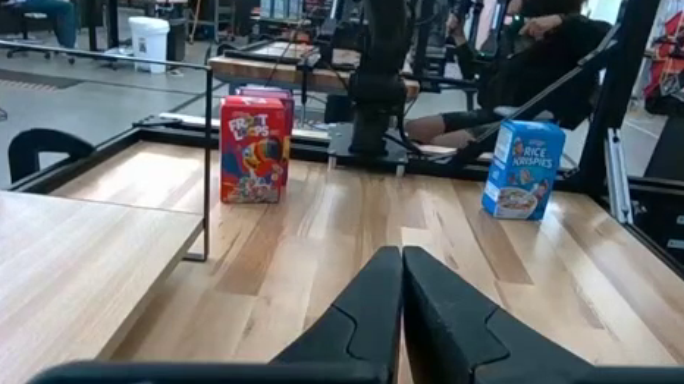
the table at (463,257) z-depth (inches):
20
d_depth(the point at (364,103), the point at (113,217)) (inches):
13
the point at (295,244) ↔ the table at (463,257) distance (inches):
7
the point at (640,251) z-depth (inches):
22
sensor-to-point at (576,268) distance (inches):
20
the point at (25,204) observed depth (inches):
17
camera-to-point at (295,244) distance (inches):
20
